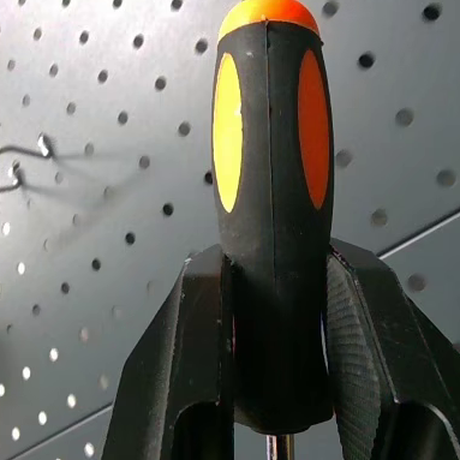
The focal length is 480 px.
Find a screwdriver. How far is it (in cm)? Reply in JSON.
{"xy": [273, 123], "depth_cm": 8.4}
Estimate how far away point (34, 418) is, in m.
0.248
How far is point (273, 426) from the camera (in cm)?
8.2
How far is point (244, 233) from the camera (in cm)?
8.5
